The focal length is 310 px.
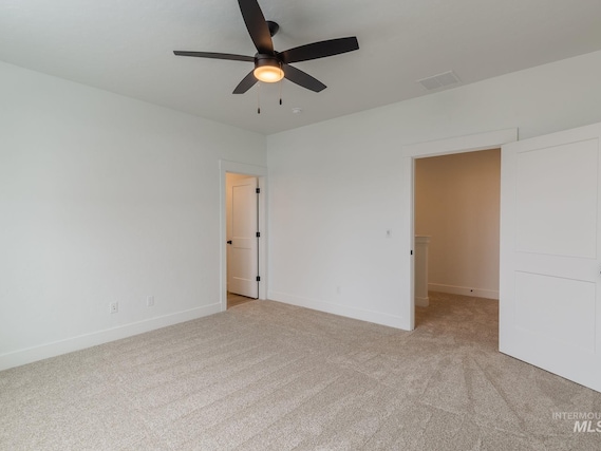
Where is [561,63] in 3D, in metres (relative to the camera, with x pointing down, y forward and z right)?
(-1.49, 2.92, 2.40)

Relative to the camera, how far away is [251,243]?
5428 millimetres

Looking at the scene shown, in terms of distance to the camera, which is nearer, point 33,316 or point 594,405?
point 594,405

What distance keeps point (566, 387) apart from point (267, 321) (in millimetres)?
3030

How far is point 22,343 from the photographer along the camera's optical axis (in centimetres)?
287

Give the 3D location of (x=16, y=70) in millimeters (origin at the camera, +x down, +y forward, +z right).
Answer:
(-1460, 2850, -2675)

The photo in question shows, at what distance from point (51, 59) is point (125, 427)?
3.12m

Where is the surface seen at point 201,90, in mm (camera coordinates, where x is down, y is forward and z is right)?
(-1504, 3429, -1109)

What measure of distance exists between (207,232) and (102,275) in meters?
1.41

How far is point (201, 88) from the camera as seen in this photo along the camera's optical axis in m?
3.37

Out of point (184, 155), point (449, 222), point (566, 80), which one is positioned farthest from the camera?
point (449, 222)

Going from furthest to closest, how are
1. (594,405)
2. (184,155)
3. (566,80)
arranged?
(184,155)
(566,80)
(594,405)

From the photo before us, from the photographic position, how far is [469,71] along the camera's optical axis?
122 inches

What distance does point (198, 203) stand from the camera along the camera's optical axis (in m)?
4.32

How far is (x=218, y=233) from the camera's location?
4551 mm

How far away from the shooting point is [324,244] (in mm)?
4656

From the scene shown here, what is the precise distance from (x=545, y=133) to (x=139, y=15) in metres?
3.60

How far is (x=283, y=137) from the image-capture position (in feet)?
16.8

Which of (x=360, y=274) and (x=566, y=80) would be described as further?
(x=360, y=274)

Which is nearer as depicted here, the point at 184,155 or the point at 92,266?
the point at 92,266

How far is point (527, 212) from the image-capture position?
9.64 ft

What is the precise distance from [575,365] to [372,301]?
203 centimetres

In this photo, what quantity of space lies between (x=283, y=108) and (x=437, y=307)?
3727 mm
